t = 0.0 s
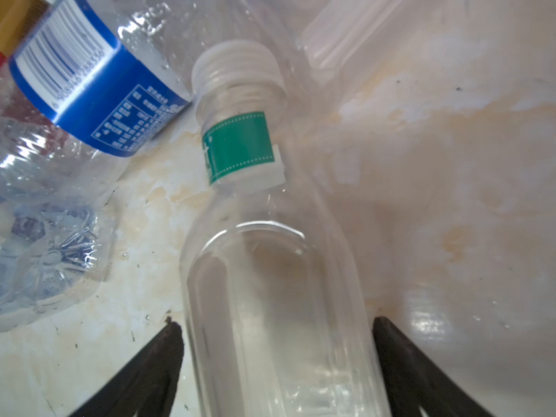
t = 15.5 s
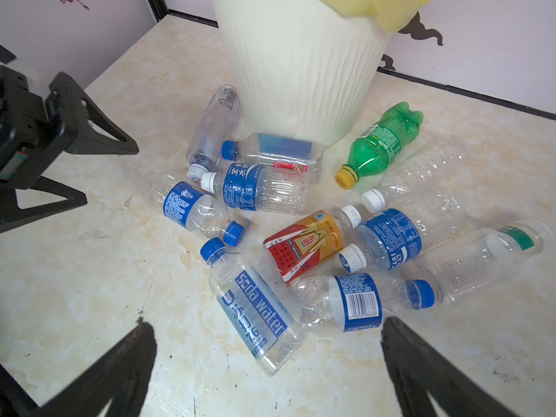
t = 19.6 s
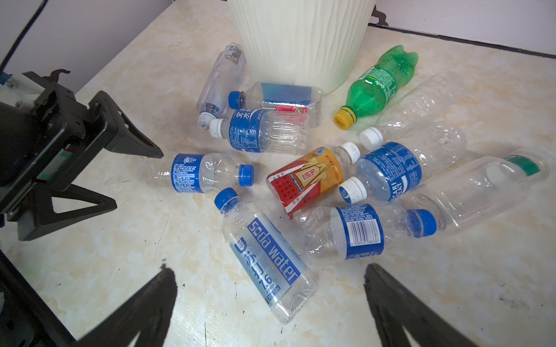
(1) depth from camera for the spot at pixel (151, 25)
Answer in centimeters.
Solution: 55.7
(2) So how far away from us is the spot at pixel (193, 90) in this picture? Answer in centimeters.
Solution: 42.5
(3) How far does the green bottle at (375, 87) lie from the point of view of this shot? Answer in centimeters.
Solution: 29.4
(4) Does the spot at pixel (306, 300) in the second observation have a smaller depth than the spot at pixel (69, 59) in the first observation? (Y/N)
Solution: N
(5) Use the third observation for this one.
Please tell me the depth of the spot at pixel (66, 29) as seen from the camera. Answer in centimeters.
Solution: 46.7
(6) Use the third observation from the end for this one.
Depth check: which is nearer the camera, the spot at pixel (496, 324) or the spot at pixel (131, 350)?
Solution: spot at pixel (496, 324)
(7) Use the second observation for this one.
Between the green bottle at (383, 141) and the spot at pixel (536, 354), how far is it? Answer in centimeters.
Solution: 29.3
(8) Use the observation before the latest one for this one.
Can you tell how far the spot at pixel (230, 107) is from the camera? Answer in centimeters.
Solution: 40.0
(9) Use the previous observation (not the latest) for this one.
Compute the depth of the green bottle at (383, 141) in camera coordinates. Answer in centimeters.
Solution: 34.3
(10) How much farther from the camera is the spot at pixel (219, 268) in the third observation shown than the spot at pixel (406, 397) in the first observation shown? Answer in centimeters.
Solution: 19.3
